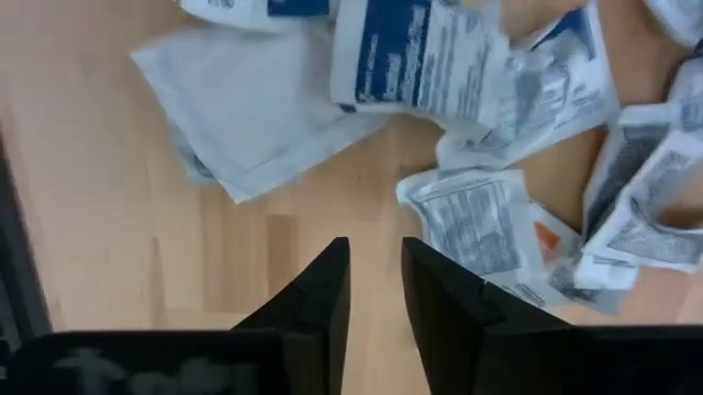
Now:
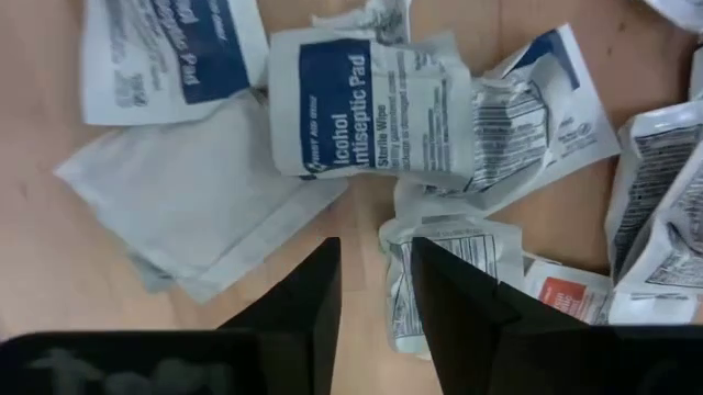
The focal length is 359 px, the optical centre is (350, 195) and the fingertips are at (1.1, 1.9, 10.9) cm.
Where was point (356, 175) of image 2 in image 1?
[395, 113]
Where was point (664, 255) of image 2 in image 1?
[624, 222]
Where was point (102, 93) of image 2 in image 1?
out of view
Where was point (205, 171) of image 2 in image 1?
[268, 83]
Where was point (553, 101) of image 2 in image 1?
[572, 69]
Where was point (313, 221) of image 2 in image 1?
[351, 148]
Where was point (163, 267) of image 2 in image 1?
[206, 164]
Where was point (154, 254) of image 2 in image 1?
[202, 149]
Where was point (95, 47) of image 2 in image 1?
out of view
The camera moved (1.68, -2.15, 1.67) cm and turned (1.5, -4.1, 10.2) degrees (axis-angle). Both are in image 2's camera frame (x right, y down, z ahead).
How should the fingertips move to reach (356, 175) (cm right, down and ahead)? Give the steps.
In image 1: (395, 113)
Lens distortion: small
Corrected for the turn = (395, 113) rotated by (-1.5, 4.1, -10.2) degrees = (406, 113)
Parallax in y = 113 − 175 = -62 px
Pixels from centre = 113 − 195 = -82 px
Depth = (focal length × move down − pixels from centre × move ahead) ÷ parallax = (359 × (-2.15) − (-82) × 1.67) ÷ (-62) = (-771.85 − (-136.94)) ÷ (-62) = -634.91 ÷ (-62) = 10.2 cm
Right of the camera = (x − centre x) × depth ÷ focal length = (356 − 350) × 10.2 ÷ 359 = 0.2 cm
Down from the camera = (y − centre y) × depth ÷ focal length = (175 − 195) × 10.2 ÷ 359 = -0.6 cm
From the fingertips = (right, down, depth) − fingertips = (0.2, -0.6, 10.2) − (1.1, 1.9, 10.9) = (-0.9, -2.5, -0.7) cm
Between the fingers? no
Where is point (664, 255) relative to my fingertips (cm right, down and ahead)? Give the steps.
In image 1: (624, 222)
Lens distortion: small
Corrected for the turn = (624, 222) rotated by (-1.5, 4.1, -10.2) degrees = (669, 179)
Parallax in y = 179 − 255 = -76 px
Pixels from centre = 179 − 195 = -16 px
Depth = (focal length × move down − pixels from centre × move ahead) ÷ parallax = (359 × (-2.15) − (-16) × 1.67) ÷ (-76) = (-771.85 − (-26.72)) ÷ (-76) = -745.13 ÷ (-76) = 9.8 cm
Right of the camera = (x − centre x) × depth ÷ focal length = (664 − 350) × 9.8 ÷ 359 = 8.6 cm
Down from the camera = (y − centre y) × depth ÷ focal length = (255 − 195) × 9.8 ÷ 359 = 1.6 cm
From the fingertips = (right, down, depth) − fingertips = (8.6, 1.6, 9.8) − (1.1, 1.9, 10.9) = (7.5, -0.3, -1.1) cm
Between the fingers? no
